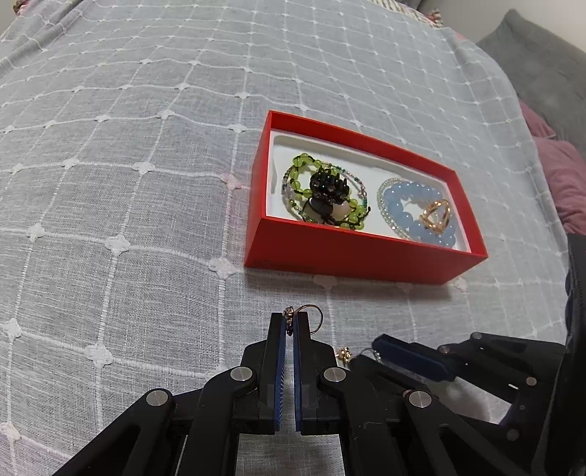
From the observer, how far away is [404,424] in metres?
0.060

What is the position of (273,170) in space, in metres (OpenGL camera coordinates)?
(-0.013, 0.047, -0.163)

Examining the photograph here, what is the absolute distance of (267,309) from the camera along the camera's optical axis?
0.160 metres

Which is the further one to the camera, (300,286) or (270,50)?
(270,50)

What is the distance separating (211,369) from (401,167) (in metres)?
0.204

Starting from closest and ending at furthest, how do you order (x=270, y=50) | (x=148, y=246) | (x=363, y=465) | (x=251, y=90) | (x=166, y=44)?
(x=363, y=465) → (x=148, y=246) → (x=251, y=90) → (x=166, y=44) → (x=270, y=50)

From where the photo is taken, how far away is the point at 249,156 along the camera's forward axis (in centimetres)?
21.7

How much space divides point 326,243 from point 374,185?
0.252 feet

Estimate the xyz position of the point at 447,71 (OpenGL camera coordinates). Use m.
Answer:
(0.415, 0.472, -0.525)

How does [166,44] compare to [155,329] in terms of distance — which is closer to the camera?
[155,329]

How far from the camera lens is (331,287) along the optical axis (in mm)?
183

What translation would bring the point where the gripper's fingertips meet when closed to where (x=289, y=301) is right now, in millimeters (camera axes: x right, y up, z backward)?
(-2, -1, -37)

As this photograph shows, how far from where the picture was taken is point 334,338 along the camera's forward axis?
0.164 m

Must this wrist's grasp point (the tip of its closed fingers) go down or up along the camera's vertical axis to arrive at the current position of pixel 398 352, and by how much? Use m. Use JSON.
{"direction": "down", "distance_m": 0.033}

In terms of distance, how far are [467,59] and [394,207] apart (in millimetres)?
718

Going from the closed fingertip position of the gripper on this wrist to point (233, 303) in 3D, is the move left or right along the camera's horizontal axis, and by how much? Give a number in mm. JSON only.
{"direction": "left", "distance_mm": 36}

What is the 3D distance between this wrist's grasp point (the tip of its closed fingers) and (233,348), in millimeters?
43

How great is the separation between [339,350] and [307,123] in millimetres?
155

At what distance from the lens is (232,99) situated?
0.837 ft

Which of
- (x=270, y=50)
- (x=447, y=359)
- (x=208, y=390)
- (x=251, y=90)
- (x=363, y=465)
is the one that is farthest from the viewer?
(x=270, y=50)

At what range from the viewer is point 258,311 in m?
0.157

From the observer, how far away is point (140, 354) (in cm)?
12.1

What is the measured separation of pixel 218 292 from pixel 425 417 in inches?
5.11

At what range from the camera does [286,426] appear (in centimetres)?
12.5

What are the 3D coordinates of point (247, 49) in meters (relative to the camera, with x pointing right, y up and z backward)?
(-0.074, 0.319, -0.348)

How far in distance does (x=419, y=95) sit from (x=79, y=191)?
2.004 feet

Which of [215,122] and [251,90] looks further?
[251,90]
